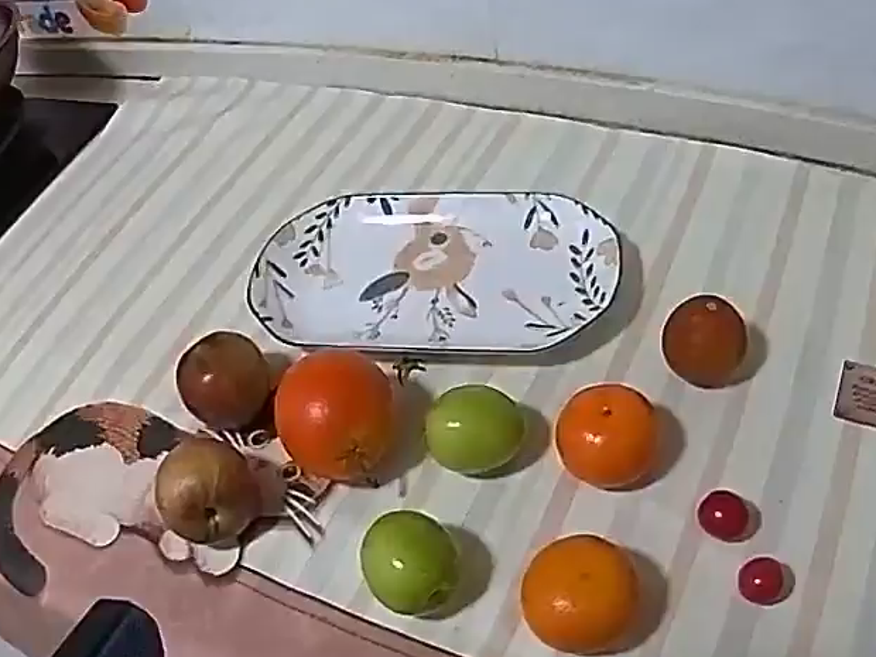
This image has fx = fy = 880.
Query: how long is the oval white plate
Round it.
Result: Approximately 28 centimetres
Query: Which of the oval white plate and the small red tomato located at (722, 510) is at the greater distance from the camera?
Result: The oval white plate
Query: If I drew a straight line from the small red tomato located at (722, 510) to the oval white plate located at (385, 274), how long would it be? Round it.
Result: Approximately 31 centimetres
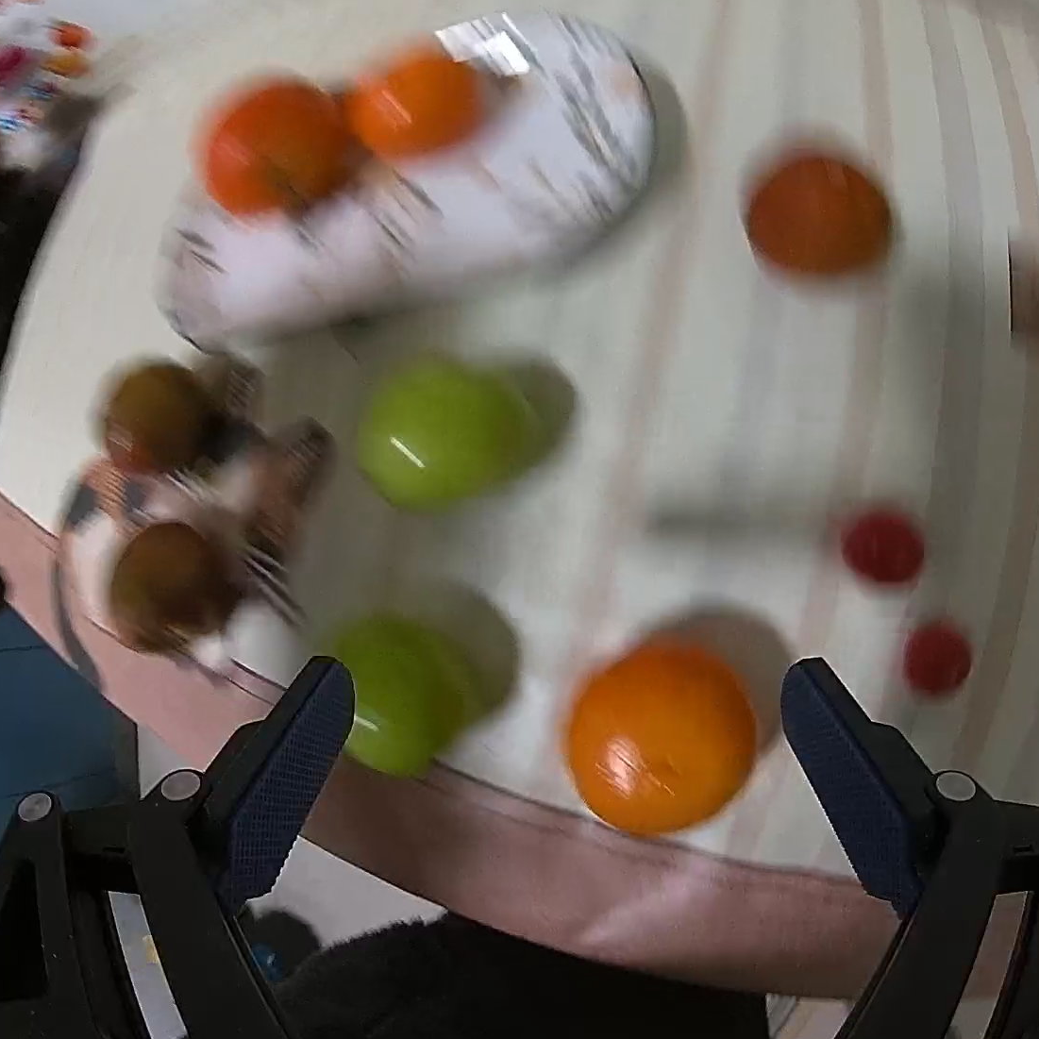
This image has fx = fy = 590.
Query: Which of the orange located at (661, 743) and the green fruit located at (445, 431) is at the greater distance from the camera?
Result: The green fruit
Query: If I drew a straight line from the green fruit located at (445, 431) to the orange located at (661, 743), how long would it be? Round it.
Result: Approximately 12 centimetres
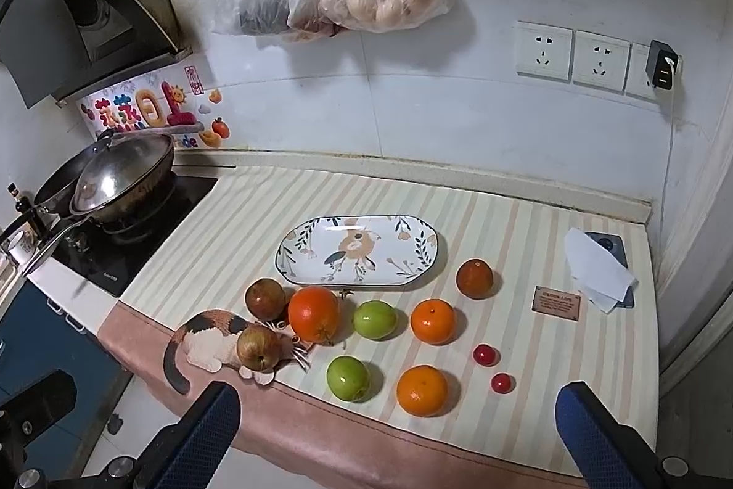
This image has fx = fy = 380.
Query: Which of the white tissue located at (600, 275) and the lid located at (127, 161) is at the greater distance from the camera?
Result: The lid
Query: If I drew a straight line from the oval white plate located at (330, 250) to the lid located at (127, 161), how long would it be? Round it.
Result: Approximately 55 centimetres
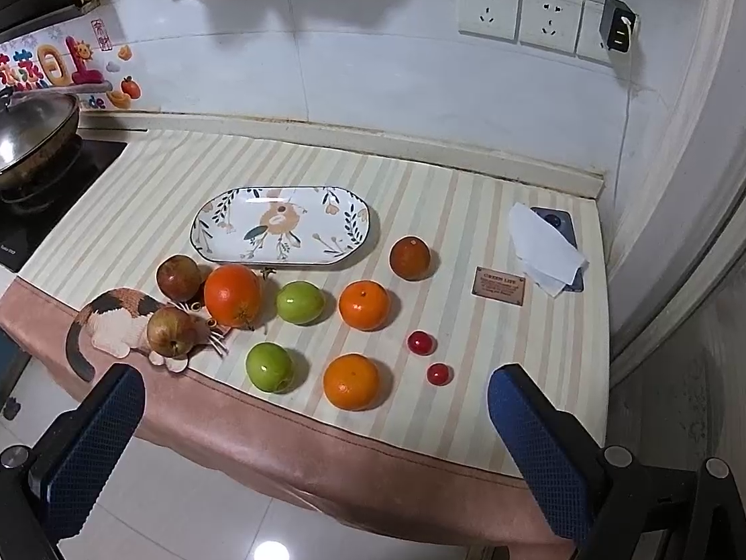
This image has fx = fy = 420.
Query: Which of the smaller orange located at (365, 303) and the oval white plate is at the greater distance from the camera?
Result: The oval white plate
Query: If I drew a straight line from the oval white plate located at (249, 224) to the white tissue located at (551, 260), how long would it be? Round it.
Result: Approximately 46 centimetres
